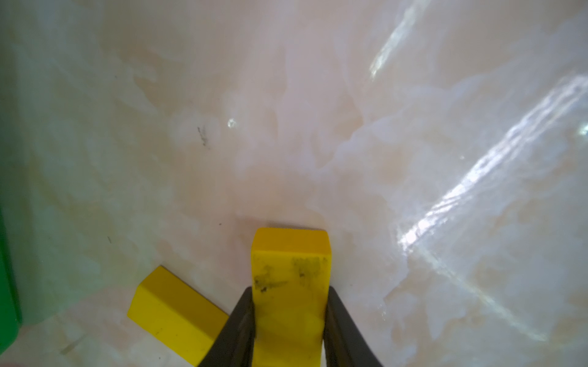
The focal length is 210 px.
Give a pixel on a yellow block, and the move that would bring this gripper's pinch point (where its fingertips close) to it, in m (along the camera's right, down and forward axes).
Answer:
(291, 254), offset (0.000, -0.025, -0.019)

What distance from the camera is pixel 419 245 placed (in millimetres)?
83

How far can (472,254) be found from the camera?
7.9cm

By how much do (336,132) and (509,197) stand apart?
6.2cm

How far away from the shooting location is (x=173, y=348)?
0.386 ft

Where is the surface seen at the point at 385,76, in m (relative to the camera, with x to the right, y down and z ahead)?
(0.031, -0.032, 0.066)

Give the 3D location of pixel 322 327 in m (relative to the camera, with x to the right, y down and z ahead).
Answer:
(0.013, 0.055, 0.082)

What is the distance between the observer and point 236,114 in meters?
0.082

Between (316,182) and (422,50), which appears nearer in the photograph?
(422,50)

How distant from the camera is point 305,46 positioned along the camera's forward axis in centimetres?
6.9

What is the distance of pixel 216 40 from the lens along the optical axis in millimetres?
75

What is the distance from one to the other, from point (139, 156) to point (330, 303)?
108mm

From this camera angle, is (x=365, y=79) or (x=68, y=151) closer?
(x=365, y=79)

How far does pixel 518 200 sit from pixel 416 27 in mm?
64

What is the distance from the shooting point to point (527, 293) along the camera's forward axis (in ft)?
0.261

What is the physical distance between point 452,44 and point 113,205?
6.61 inches

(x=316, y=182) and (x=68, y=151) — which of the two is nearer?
(x=316, y=182)

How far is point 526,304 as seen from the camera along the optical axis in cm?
8.1
